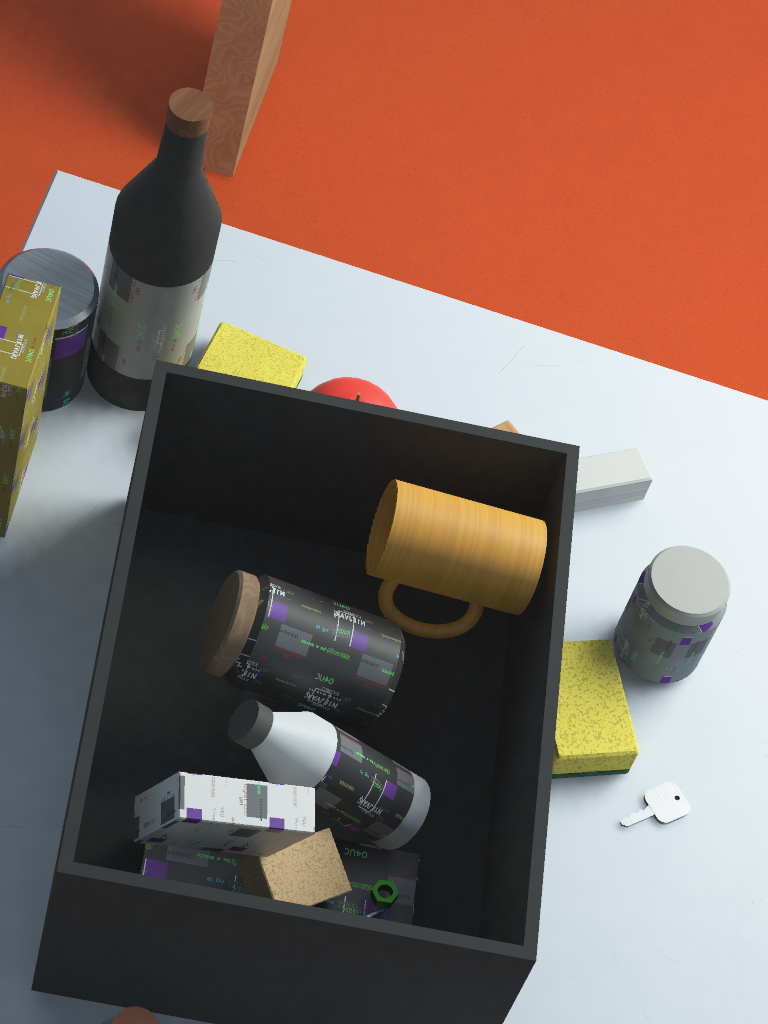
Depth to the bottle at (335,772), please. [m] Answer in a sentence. Its depth is about 1.92 m.
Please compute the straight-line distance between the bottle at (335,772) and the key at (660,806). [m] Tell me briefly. Best guess: 0.29 m.
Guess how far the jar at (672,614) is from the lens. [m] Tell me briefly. Depth: 2.08 m.
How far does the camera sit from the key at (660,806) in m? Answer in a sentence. It's about 2.09 m away.
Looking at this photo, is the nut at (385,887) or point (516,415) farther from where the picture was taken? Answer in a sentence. Point (516,415) is further away.
